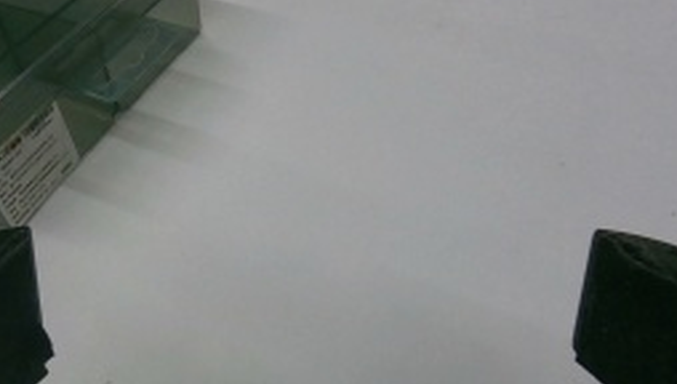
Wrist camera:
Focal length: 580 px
**Question:** Judging from the image, how far is the point at column 129, row 68 from the point at column 17, row 244?
1: 13.2 cm
2: 28.4 cm
**Answer:** 1

**Question:** Judging from the image, how far is the point at column 187, row 310 from the point at column 321, row 4?
1: 34.6 cm
2: 16.2 cm
3: 7.5 cm
**Answer:** 2

**Question:** Judging from the image, how far is the point at column 11, row 70 from the point at column 187, row 177?
1: 22.9 cm
2: 12.2 cm
3: 6.5 cm
**Answer:** 3

**Question:** How far off is the point at column 187, row 310 from whoever took this picture?
1: 16.3 cm
2: 24.8 cm
**Answer:** 1

**Question:** What's the camera depth reading for the point at column 425, row 382?
1: 15.5 cm
2: 29.7 cm
**Answer:** 1

**Question:** does the point at column 11, row 70 sit closer to the lens than the point at column 17, row 244 does
1: No
2: Yes
**Answer:** 1

**Question:** At what distance from the camera does the point at column 187, row 177 appear?
1: 34.4 cm
2: 19.6 cm
3: 11.2 cm
**Answer:** 2

**Question:** Say whether the point at column 129, row 68 is located less than 40 cm from the camera that shot this.
1: Yes
2: No
**Answer:** 1

